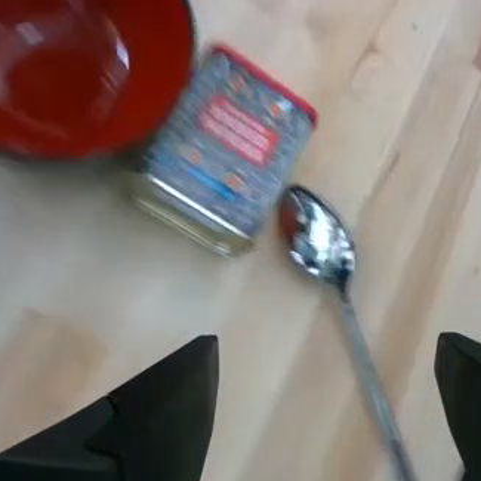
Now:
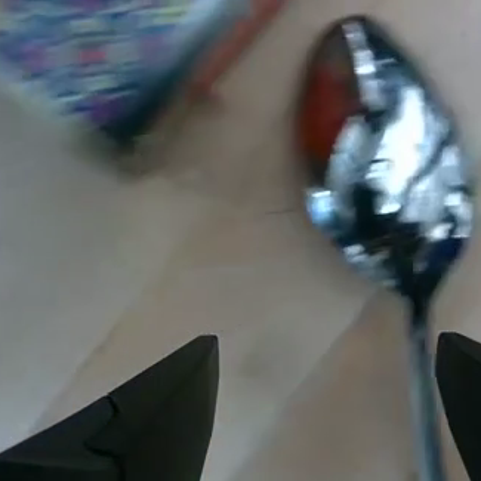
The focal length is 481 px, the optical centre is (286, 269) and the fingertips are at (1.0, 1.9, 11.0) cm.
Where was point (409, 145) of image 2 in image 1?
[323, 230]
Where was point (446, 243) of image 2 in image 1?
[347, 264]
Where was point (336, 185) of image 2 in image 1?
[299, 249]
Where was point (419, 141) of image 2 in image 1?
[327, 227]
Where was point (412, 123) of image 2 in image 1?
[322, 221]
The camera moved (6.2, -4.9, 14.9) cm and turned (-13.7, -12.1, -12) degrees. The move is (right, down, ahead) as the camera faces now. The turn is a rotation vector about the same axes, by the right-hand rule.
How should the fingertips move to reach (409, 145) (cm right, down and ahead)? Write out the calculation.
Same point in image 1: (323, 230)
Lens distortion: too large to triangulate
Depth by eye ≈ 10.9 cm
Right of the camera = (x - centre x) · depth / focal length = (409 - 286) · 10.9 / 481 = 2.8 cm
Down from the camera = (y - centre y) · depth / focal length = (145 - 269) · 10.9 / 481 = -2.8 cm
From the fingertips = (right, down, depth) - fingertips = (2.8, -2.8, 10.9) - (1.0, 1.9, 11.0) = (1.8, -4.7, -0.1) cm
Between the fingers? no
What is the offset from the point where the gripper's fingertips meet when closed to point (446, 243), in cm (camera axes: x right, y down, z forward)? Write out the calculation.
Same point in image 1: (347, 264)
Lens distortion: small
Without the rotation = (347, 264) rotated by (13.7, 12.1, 12) degrees = (470, 169)
Shift in y = 169 - 243 = -74 px
Pixels from centre = 169 - 269 = -100 px
Depth = (focal length · move down - pixels from centre · move ahead) / shift = (481 · (-4.9) - (-100) · 14.9) / (-74) = (-2356.9 - (-1490)) / (-74) = -866.9 / (-74) = 11.7 cm
Right of the camera = (x - centre x) · depth / focal length = (446 - 286) · 11.7 / 481 = 3.9 cm
Down from the camera = (y - centre y) · depth / focal length = (243 - 269) · 11.7 / 481 = -0.6 cm
From the fingertips = (right, down, depth) - fingertips = (3.9, -0.6, 11.7) - (1.0, 1.9, 11.0) = (2.9, -2.5, 0.7) cm
Between the fingers? no
